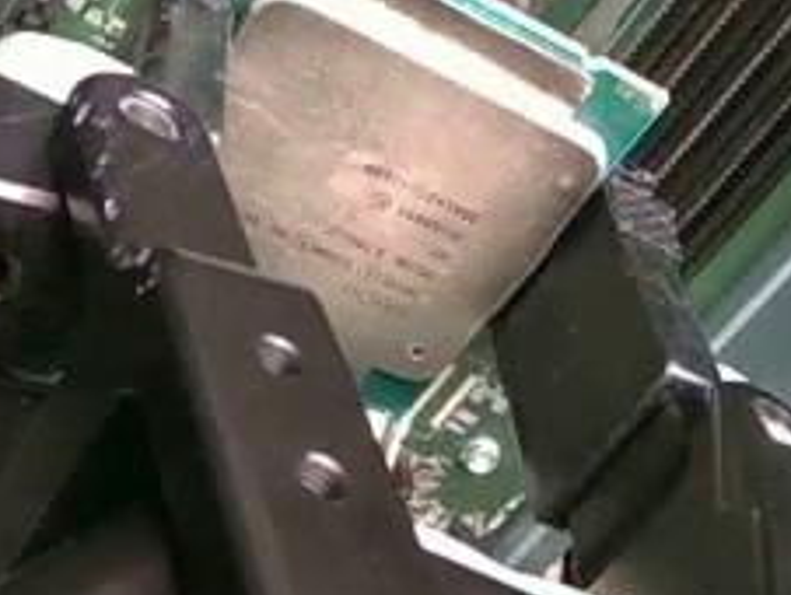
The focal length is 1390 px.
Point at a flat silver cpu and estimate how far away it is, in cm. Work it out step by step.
Position in the image: (407, 204)
Endpoints: (231, 7), (545, 258)
Size in pixels = √((545 − 231)² + (258 − 7)²) = 402 px
Real size ≈ 4.3 cm
Depth = focal length × real size ÷ size in pixels = 1390 × 4.3 ÷ 402 = 14.9 cm
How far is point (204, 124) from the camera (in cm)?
11.9
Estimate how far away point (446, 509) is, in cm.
29.1
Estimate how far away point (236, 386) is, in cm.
8.3
